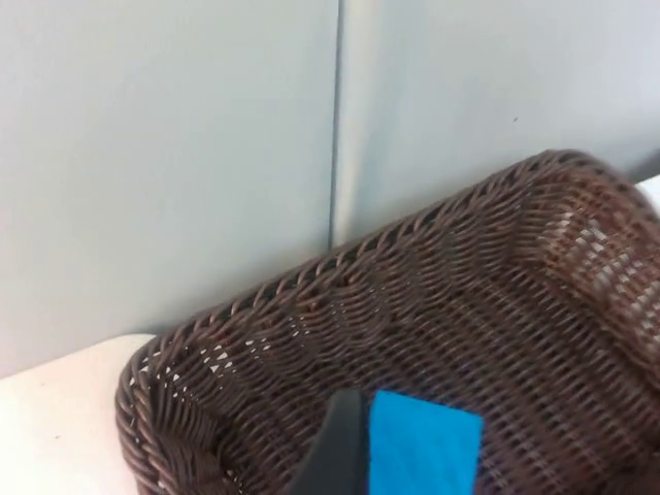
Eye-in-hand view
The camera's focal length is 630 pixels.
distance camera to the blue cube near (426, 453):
27.8 centimeters.
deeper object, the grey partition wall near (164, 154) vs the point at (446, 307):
The point at (446, 307).
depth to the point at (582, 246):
36.4 centimeters.
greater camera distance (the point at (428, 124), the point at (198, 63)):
The point at (428, 124).
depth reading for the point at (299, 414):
34.2 centimeters.
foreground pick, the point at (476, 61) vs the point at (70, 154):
The point at (70, 154).
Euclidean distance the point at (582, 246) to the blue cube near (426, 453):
16.2 centimeters.
